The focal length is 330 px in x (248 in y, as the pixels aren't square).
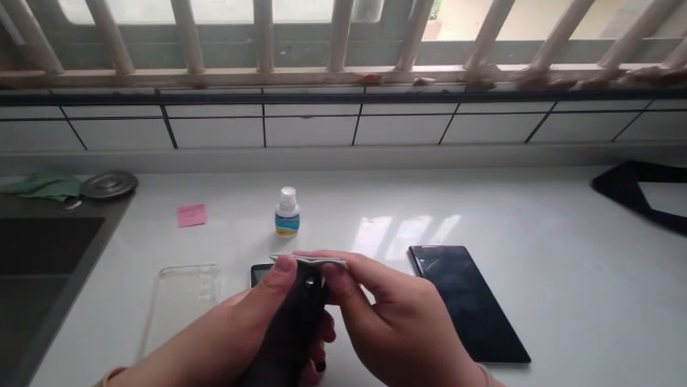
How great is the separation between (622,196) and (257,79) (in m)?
0.614

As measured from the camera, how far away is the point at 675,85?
0.574 meters

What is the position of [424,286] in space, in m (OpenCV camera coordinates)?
(0.055, 0.088, 0.268)

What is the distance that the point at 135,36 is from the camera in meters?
0.373

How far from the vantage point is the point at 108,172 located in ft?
1.631

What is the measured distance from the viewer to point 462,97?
529 mm

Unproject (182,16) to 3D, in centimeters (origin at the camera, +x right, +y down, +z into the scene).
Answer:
(-19.8, -29.4, 35.8)

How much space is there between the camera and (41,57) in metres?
0.363

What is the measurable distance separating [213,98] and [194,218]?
9.29 inches

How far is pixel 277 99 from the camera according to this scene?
479 mm

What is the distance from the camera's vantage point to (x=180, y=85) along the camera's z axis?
16.71 inches

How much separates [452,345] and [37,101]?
0.613 meters

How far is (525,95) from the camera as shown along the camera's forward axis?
543mm

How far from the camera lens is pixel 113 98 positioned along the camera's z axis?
1.361 ft

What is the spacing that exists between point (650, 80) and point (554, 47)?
0.531 ft

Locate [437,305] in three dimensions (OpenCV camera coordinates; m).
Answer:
(0.061, 0.102, 0.263)
